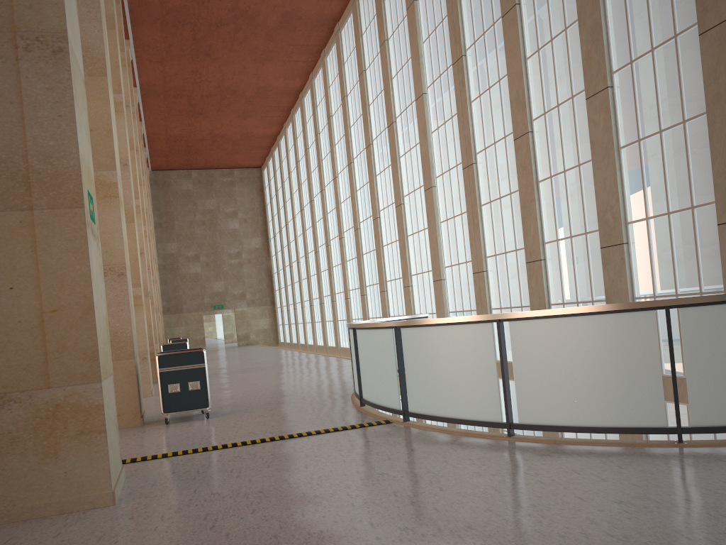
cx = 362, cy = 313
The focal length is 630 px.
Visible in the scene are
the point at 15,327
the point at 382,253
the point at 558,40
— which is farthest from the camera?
the point at 382,253

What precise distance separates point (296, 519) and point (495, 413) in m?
3.89

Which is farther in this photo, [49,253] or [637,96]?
[637,96]

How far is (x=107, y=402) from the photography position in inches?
306

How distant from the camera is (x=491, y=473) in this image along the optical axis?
7.14 meters

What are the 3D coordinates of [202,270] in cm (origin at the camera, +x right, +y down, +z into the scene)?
(-1541, -412, 6020)

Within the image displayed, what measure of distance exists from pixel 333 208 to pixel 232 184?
1052 inches

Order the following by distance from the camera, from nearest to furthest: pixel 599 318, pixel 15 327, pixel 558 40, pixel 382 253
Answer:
1. pixel 15 327
2. pixel 599 318
3. pixel 558 40
4. pixel 382 253

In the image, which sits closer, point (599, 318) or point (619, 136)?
point (599, 318)

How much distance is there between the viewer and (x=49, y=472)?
7.21m

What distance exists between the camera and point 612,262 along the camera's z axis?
47.2 feet

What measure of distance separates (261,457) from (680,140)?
10.0 m

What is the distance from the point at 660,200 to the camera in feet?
42.7

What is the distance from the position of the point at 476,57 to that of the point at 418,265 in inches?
345

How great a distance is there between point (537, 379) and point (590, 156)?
8501 millimetres

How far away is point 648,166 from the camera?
43.4 feet

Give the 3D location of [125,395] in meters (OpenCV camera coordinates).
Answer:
(-5.16, 1.78, 13.64)

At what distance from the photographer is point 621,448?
25.2 feet

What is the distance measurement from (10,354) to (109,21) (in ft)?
54.5

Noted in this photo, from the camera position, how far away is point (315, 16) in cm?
3213

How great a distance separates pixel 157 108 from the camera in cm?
4304

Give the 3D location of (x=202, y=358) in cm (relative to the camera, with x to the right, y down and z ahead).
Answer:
(-351, 98, 1370)

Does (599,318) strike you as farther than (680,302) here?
Yes
